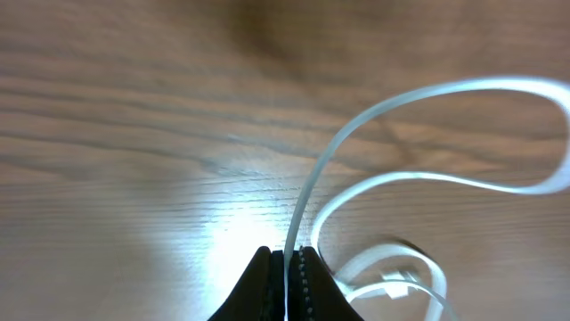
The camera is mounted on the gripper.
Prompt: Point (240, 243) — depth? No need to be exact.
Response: 8 inches

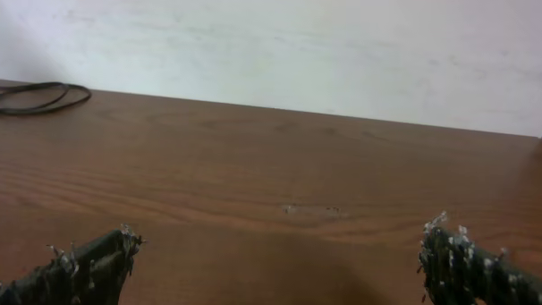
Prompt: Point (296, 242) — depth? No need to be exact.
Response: 12 inches

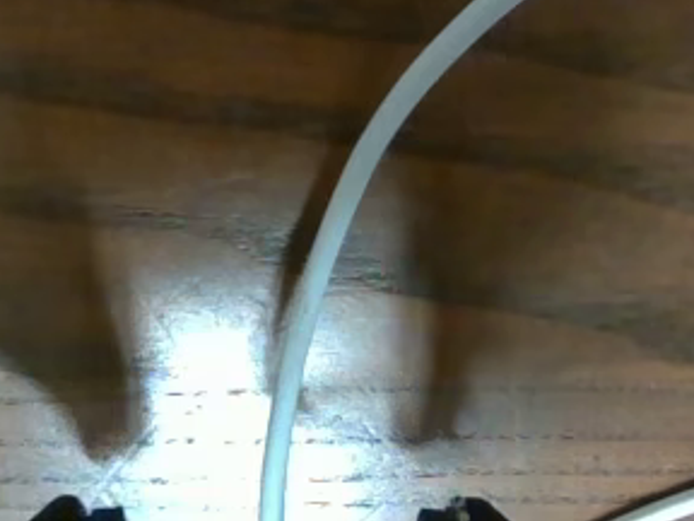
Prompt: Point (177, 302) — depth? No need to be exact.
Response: 4 inches

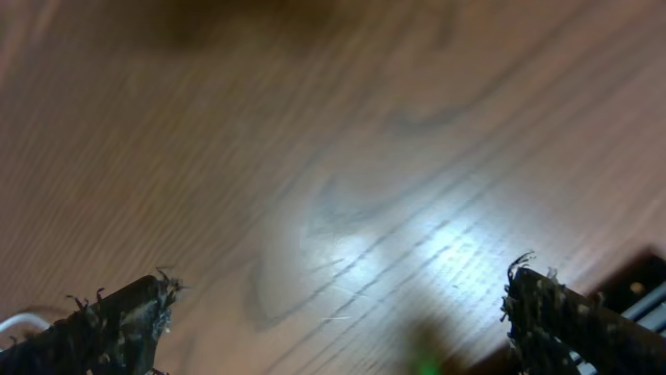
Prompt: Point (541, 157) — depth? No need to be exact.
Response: 8 inches

